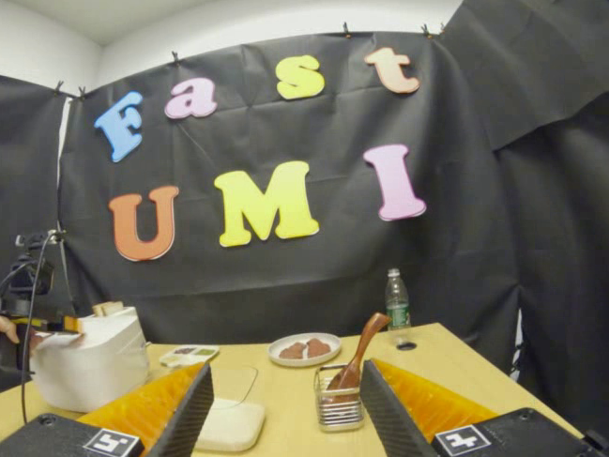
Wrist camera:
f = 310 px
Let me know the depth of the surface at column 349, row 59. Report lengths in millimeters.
Close to 1120 millimeters.

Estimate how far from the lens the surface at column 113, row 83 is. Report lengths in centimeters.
The camera is 116.2 centimeters from the surface at column 113, row 83.

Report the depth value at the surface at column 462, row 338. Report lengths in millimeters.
The surface at column 462, row 338 sits about 959 millimeters away.

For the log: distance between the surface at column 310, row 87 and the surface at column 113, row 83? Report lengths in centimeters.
Approximately 102.7 centimeters.

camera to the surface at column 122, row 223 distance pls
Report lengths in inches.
About 41.8 inches.

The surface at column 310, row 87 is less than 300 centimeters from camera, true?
Yes

